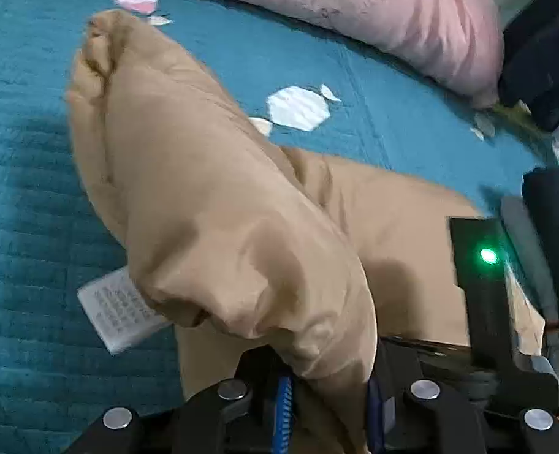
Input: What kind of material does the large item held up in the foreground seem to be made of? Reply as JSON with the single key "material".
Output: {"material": "fabric"}
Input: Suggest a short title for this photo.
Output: Gripper Lifting Tan Cloth
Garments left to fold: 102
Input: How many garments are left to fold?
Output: 102 garments
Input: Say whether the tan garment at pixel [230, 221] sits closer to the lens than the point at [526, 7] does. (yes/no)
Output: Yes.
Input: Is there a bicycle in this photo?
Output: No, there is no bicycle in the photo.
